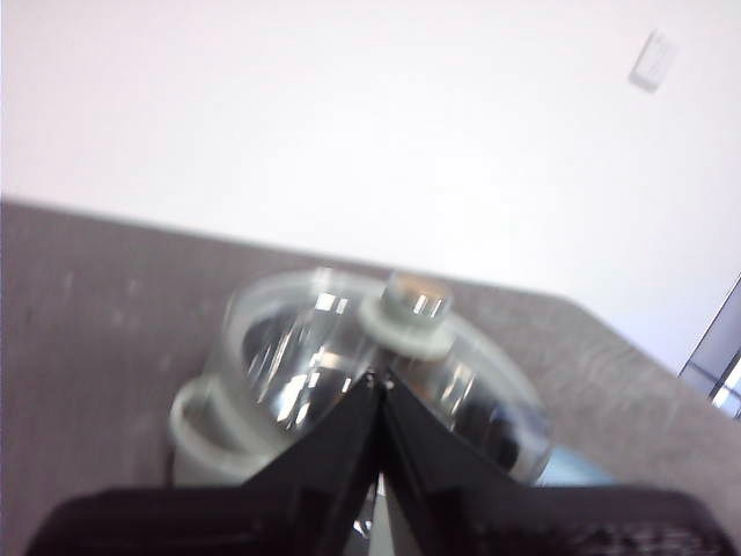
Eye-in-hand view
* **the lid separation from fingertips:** 27.2 cm
